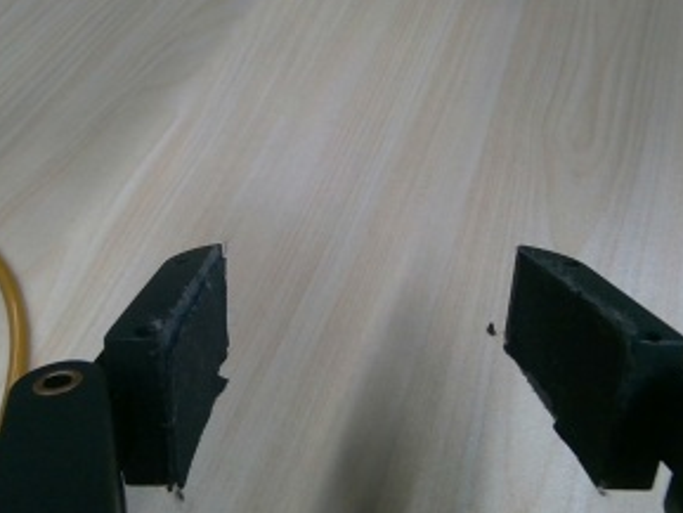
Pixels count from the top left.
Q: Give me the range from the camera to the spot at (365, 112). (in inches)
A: About 8.4 inches
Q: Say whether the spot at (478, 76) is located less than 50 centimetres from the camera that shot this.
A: Yes
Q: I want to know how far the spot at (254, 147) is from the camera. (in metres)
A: About 0.204 metres
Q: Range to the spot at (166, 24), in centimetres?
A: About 24.5 centimetres
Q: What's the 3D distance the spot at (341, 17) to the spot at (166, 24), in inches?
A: About 3.3 inches
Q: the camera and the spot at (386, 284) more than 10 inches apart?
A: No
